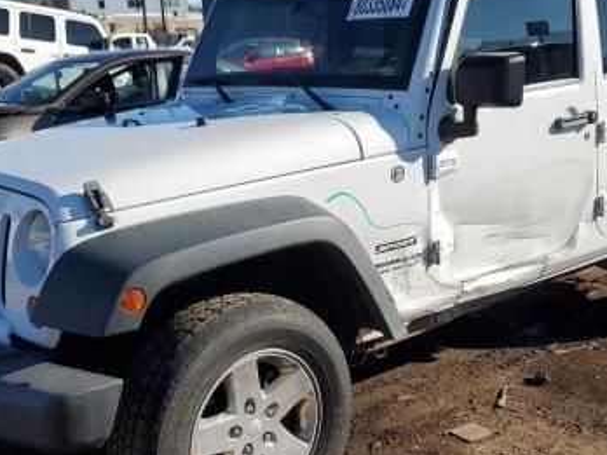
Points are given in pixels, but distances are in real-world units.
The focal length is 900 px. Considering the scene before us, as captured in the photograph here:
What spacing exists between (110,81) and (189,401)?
6.43 m

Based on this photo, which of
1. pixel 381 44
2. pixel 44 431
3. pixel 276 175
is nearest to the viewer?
pixel 44 431

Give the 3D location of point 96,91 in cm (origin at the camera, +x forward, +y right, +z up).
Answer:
(855, -195, 128)

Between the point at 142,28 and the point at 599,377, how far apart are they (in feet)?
183

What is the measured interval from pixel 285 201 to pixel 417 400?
1556 mm

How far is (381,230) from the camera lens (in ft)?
11.3

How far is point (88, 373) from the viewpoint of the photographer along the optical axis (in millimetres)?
2687

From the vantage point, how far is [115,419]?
2751mm

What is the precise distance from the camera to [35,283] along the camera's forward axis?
289cm

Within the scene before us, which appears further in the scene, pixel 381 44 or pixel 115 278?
pixel 381 44

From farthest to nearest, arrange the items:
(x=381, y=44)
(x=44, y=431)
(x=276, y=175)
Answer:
1. (x=381, y=44)
2. (x=276, y=175)
3. (x=44, y=431)

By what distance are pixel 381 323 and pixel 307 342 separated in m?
0.42

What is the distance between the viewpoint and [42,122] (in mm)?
8168

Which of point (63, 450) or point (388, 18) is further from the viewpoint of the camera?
point (388, 18)

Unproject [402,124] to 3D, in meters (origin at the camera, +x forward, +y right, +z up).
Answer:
(3.53, 0.39, 0.40)

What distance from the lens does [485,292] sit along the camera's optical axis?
389 centimetres

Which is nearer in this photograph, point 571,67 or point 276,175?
point 276,175

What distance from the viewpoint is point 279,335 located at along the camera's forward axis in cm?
296

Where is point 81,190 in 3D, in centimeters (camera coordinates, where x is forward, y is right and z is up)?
(284, -70, 11)

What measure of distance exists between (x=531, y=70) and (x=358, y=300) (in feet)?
4.65

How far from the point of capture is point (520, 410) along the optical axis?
4.08m

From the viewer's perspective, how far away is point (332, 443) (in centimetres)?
317

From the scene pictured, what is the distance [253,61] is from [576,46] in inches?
59.9
